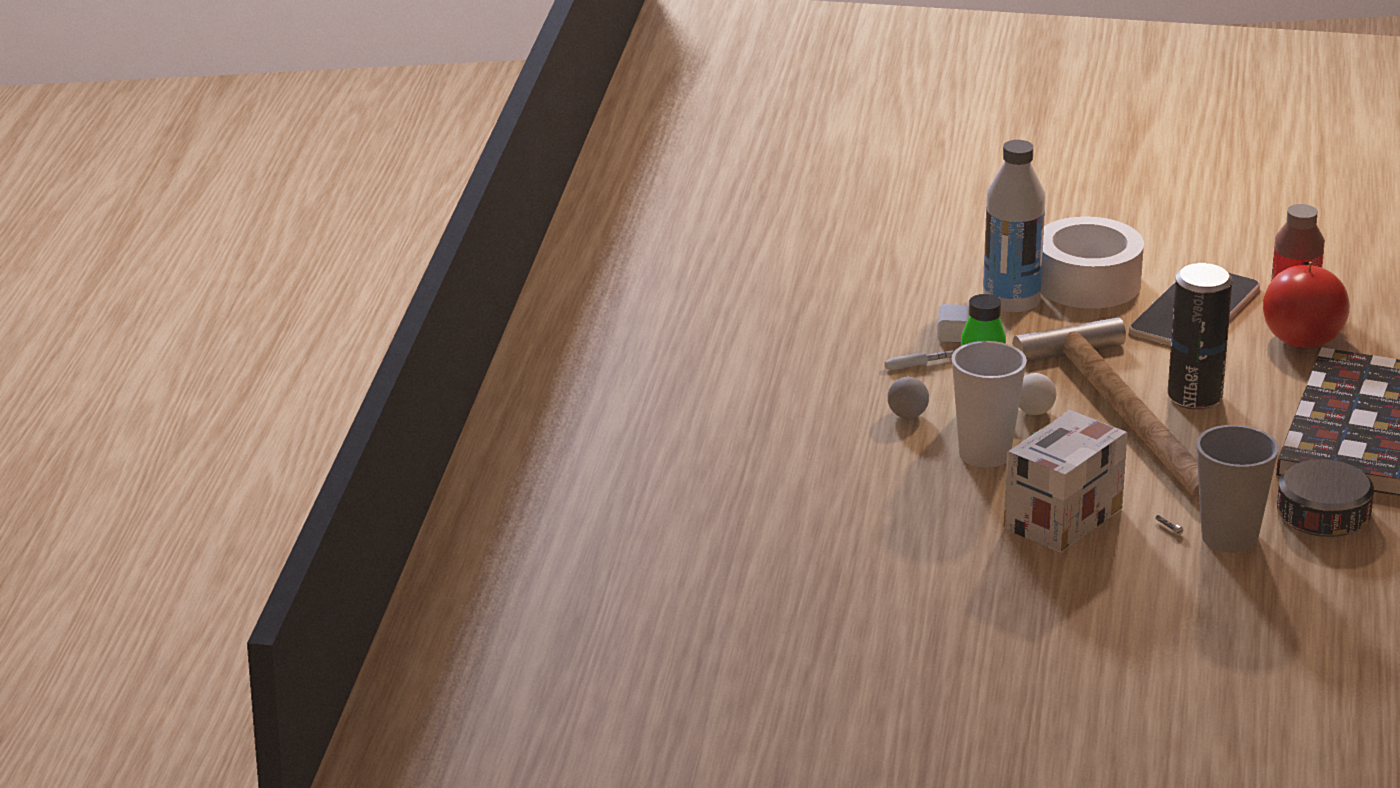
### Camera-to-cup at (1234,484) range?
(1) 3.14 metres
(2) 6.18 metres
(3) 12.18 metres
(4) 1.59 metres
1

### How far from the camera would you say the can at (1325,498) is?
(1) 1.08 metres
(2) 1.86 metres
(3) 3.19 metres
3

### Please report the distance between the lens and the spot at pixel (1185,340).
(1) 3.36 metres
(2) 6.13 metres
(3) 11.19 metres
1

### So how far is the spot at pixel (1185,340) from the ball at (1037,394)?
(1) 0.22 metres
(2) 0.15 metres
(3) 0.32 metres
2

